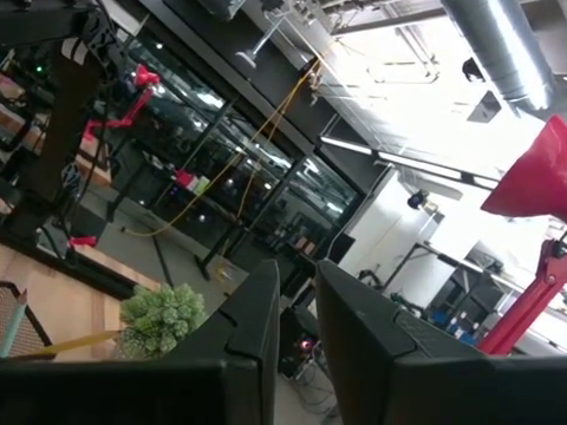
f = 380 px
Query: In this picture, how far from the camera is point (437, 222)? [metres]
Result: approximately 4.86 m
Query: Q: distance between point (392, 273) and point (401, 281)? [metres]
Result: approximately 0.18 m
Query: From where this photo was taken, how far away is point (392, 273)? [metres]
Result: approximately 4.83 m
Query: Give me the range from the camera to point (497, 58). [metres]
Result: approximately 2.15 m
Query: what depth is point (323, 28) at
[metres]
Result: approximately 4.05 m
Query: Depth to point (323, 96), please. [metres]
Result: approximately 4.86 m
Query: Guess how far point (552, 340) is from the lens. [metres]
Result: approximately 3.67 m
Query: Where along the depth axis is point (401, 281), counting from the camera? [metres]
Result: approximately 4.68 m
